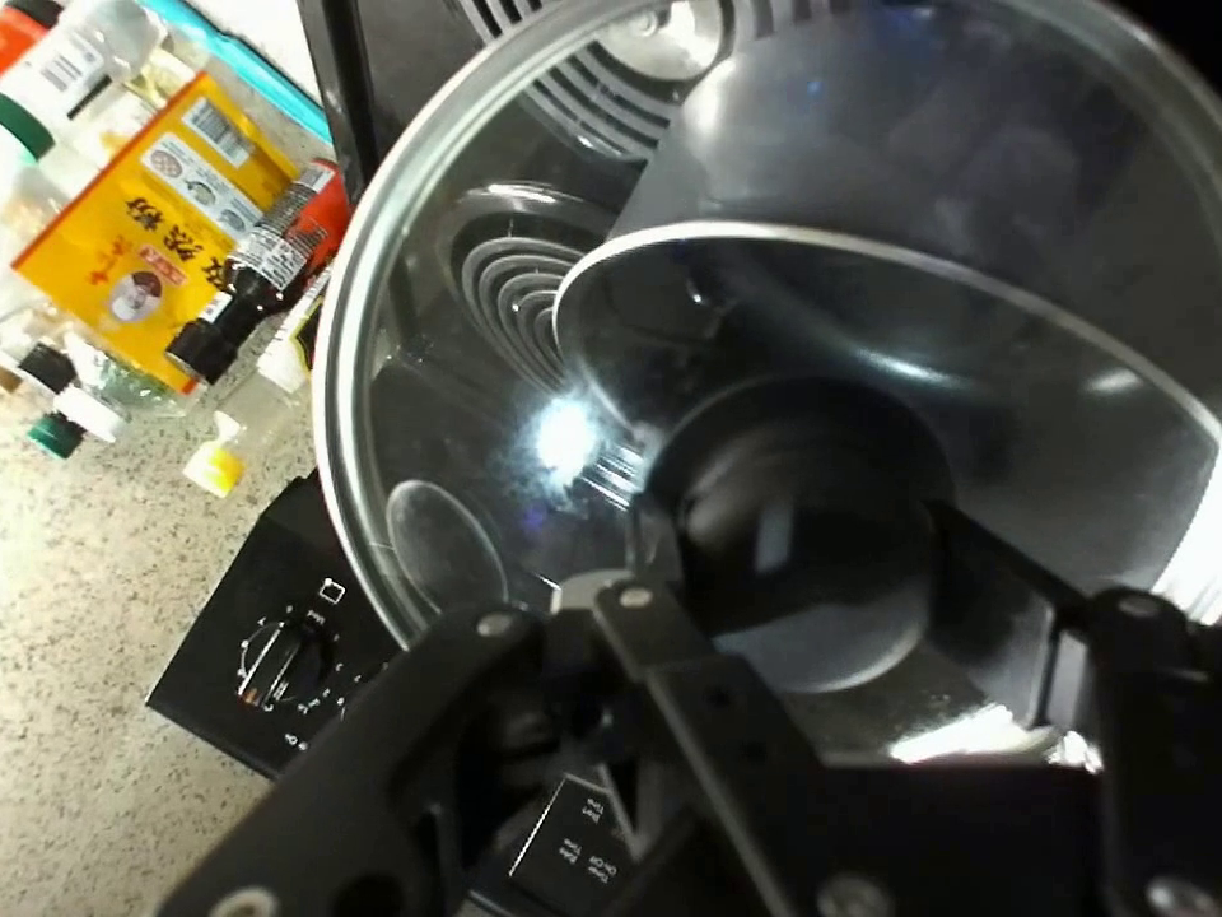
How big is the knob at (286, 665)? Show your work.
Physical size: about 5.5 cm
Edges: (240, 662), (327, 669)
Apparent size = sqrt((327 - 240)^2 + (669 - 662)^2) = 87 px
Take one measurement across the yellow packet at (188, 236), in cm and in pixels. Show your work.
Physical size: about 16.4 cm
Edges: (97, 331), (275, 148)
Apparent size = sqrt((275 - 97)^2 + (331 - 148)^2) = 255 px
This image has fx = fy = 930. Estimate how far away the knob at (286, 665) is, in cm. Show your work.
Distance from the camera = focal length * physical size / apparent size = 930 * 5.5 / 87 = 58.8 cm
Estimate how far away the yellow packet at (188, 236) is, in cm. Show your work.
Distance from the camera = focal length * physical size / apparent size = 930 * 16.4 / 255 = 59.8 cm
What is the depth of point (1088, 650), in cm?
11.5
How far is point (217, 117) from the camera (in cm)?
59.5
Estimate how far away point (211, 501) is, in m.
0.763
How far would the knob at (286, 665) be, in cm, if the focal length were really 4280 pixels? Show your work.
Distance from the camera = focal length * physical size / apparent size = 4280 * 5.5 / 87 = 270.6 cm
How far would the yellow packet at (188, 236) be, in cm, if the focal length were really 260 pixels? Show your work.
Distance from the camera = focal length * physical size / apparent size = 260 * 16.4 / 255 = 16.7 cm
